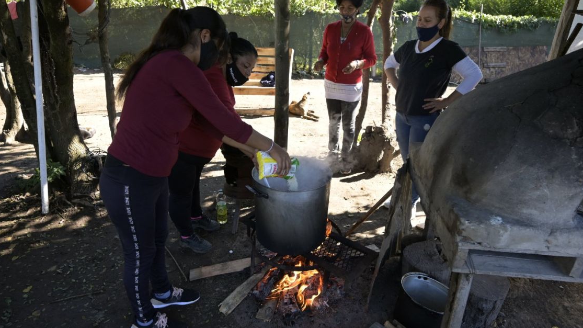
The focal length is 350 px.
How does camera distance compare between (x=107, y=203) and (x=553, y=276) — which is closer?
(x=553, y=276)

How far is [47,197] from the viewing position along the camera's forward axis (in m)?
3.97

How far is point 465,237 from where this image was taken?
159 cm

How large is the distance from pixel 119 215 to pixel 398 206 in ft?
6.38

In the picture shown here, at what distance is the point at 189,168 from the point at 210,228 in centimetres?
103

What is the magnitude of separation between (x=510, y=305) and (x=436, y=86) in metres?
2.01

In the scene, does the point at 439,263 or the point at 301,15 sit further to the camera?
the point at 301,15

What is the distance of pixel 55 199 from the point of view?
4.12 meters

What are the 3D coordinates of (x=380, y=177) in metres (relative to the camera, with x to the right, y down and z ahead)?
(1.37, 0.21, 5.33)

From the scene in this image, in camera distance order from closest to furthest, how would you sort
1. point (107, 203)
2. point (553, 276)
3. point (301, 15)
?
1. point (553, 276)
2. point (107, 203)
3. point (301, 15)

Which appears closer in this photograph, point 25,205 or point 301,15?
point 25,205

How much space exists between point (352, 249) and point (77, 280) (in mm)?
2464

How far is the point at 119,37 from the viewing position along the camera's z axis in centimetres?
1536

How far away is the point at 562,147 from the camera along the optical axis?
5.10 feet

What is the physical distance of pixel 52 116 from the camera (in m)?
4.04

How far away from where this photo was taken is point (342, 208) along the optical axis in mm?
4466

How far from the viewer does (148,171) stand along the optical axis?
2.01 meters

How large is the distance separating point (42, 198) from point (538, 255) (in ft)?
15.3

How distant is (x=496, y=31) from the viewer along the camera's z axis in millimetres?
15413

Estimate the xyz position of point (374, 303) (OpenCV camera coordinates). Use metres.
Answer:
(0.68, 1.15, 2.89)

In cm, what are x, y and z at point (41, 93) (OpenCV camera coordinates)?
(-263, -74, 366)

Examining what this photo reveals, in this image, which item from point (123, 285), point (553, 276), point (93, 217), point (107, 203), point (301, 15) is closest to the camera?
point (553, 276)

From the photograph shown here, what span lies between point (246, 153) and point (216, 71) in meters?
0.68
